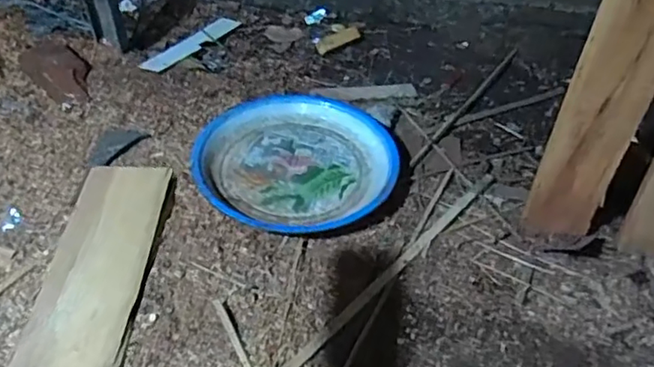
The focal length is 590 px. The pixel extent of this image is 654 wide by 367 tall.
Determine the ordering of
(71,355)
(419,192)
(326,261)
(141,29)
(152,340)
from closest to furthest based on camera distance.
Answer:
1. (71,355)
2. (152,340)
3. (326,261)
4. (419,192)
5. (141,29)

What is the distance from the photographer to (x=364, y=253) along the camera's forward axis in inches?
40.99

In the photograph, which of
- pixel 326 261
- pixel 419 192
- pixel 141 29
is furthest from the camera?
pixel 141 29

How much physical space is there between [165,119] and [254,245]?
1.327 feet

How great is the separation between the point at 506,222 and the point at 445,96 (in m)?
0.41

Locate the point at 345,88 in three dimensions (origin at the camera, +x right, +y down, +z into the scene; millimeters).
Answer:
(44, -232, 1425)

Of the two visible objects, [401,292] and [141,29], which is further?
[141,29]

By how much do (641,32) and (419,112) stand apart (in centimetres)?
59.1

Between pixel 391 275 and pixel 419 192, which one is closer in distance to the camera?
pixel 391 275

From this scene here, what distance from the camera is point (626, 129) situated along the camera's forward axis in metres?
0.90

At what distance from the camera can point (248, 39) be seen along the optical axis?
158.7 cm

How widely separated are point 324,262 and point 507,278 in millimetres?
304

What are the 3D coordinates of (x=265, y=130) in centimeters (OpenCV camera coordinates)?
(-13.2, -11.3, 125.0)

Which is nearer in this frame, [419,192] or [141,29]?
[419,192]

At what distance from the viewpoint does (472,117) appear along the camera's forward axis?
4.375 feet

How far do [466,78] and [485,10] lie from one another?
215mm

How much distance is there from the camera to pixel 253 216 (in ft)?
3.51

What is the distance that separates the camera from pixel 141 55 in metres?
1.43

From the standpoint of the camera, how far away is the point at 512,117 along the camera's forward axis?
4.376 feet

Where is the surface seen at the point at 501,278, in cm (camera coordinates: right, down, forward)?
(28.7, 15.6, 100.2)

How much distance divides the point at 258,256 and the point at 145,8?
3.132 ft

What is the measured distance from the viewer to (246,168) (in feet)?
3.83

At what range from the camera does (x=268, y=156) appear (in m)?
1.20
